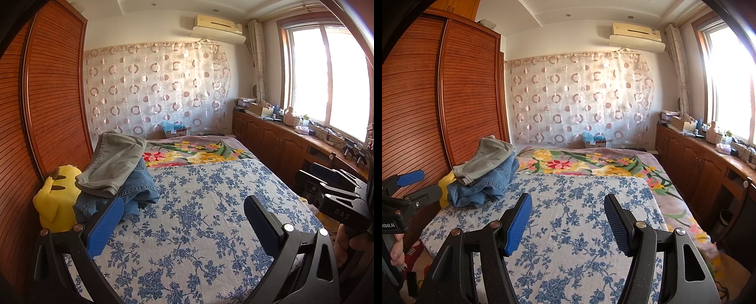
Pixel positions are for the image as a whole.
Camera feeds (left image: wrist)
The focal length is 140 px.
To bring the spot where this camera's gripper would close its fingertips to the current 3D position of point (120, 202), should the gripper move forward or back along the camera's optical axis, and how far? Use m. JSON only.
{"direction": "back", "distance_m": 0.025}

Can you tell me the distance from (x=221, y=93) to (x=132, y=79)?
1.39 meters

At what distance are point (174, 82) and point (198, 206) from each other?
201.3 centimetres

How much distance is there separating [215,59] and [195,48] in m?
0.35

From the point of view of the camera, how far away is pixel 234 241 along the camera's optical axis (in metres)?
0.26

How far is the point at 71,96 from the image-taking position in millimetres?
814

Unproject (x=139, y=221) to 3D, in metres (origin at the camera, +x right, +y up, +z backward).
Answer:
(-0.105, -0.151, -0.311)

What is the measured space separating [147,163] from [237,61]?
220.8 cm

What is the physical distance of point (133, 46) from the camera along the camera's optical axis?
155.4 centimetres

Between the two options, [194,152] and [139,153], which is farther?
[194,152]

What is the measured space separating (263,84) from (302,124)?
961mm

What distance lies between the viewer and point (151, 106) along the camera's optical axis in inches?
79.78

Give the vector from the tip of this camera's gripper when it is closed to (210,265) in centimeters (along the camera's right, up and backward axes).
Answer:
(5.1, -16.8, -8.0)

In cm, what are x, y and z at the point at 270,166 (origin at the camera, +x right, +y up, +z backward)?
(108.8, -10.3, -157.4)

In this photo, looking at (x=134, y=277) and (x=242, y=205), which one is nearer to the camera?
(x=134, y=277)

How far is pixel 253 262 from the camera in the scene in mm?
205

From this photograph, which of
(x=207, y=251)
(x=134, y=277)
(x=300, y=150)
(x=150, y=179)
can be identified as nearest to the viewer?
(x=134, y=277)

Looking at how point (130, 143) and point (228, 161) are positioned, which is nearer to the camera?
point (130, 143)

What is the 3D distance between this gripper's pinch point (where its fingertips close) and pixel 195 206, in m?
0.25

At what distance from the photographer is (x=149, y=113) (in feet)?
6.78

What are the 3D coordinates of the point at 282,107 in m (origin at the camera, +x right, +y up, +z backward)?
(1.428, 0.717, -1.628)

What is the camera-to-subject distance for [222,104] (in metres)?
2.18

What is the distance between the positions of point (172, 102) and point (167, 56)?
2.424 ft

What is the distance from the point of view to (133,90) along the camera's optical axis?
6.097 ft

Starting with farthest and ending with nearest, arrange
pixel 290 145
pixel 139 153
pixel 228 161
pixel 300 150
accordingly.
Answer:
pixel 290 145 > pixel 300 150 > pixel 228 161 > pixel 139 153

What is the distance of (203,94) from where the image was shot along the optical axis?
207.2 cm

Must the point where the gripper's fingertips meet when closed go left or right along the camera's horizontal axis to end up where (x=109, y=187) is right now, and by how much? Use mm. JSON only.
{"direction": "left", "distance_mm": 151}
